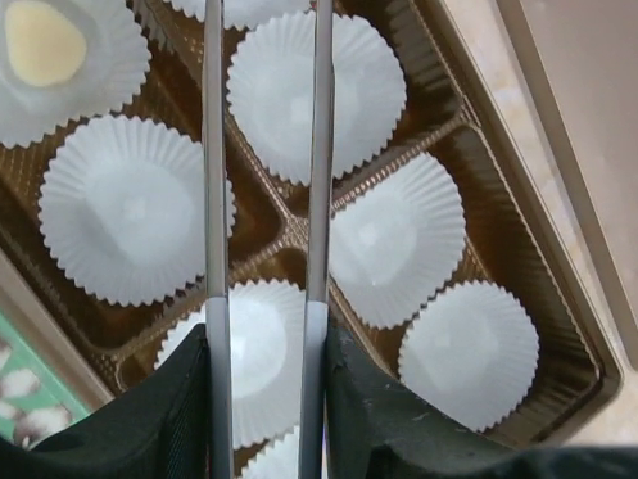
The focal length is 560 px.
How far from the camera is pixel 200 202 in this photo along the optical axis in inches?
9.79

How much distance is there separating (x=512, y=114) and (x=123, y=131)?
21.3 centimetres

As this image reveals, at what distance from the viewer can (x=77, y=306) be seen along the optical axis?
21.6 cm

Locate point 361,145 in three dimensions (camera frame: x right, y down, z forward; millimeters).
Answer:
(19, -44, 266)

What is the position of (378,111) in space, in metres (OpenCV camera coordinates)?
(0.028, -0.062, 0.275)

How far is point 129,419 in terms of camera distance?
0.081 meters

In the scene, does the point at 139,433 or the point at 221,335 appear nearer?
the point at 139,433

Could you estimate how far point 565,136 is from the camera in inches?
12.79

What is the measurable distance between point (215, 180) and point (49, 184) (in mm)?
120

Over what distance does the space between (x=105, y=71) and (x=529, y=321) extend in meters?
0.241

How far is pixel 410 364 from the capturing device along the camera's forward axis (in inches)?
11.32

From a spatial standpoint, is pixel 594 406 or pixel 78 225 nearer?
pixel 78 225

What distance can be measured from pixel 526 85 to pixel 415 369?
17.0cm

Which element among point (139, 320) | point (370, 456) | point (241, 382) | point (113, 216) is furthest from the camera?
point (241, 382)

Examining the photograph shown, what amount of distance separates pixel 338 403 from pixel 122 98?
181 mm

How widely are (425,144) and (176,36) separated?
114 millimetres

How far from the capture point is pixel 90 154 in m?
0.230

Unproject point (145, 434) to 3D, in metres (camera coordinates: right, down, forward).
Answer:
(-0.024, 0.027, 0.074)

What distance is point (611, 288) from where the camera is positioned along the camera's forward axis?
347mm

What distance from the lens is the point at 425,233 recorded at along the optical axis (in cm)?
29.2

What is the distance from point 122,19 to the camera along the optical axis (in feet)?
0.735

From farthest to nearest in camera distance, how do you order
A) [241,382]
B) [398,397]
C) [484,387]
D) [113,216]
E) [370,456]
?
[484,387]
[241,382]
[113,216]
[398,397]
[370,456]

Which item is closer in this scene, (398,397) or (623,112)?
(398,397)
